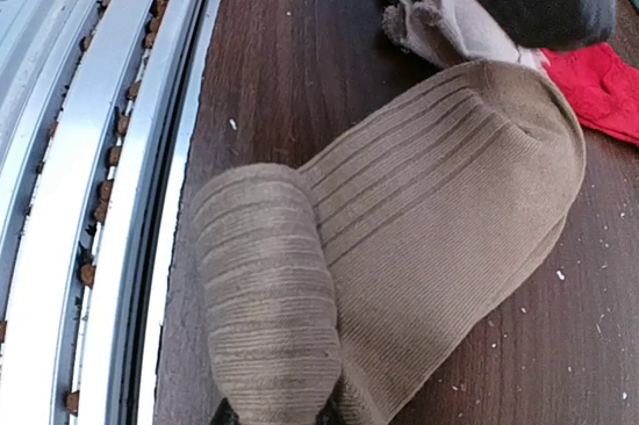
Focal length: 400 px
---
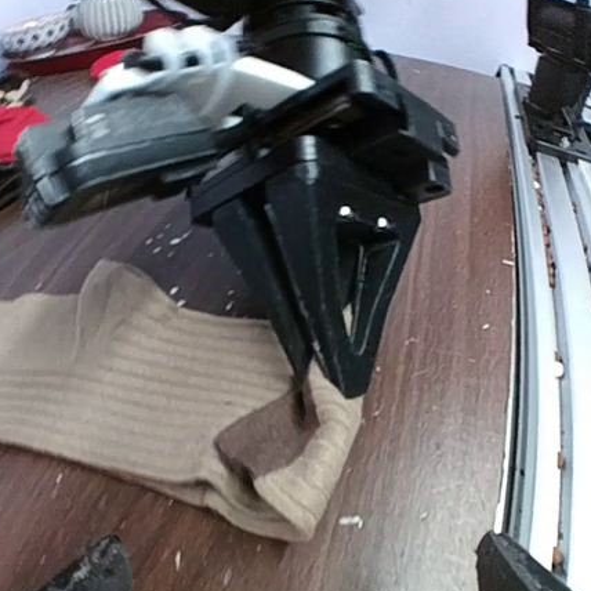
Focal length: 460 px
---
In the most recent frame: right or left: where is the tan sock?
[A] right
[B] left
[B] left
